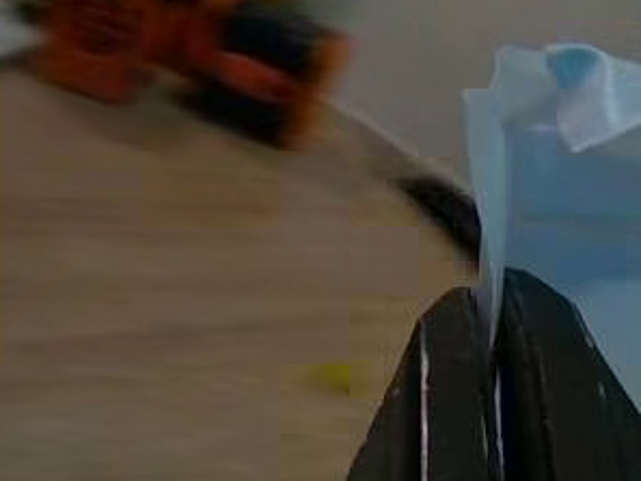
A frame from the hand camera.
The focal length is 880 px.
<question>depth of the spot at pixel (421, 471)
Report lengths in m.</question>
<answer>Close to 0.075m.</answer>
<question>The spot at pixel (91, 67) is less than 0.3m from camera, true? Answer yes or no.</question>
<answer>No</answer>
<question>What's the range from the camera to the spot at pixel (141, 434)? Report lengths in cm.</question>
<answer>Roughly 35.1cm from the viewpoint.</answer>
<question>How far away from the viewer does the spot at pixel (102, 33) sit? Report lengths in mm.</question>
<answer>Roughly 557mm from the viewpoint.</answer>
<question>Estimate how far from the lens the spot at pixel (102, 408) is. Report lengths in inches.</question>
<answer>The depth is 14.1in.</answer>
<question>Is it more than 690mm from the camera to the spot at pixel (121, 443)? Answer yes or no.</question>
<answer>No</answer>
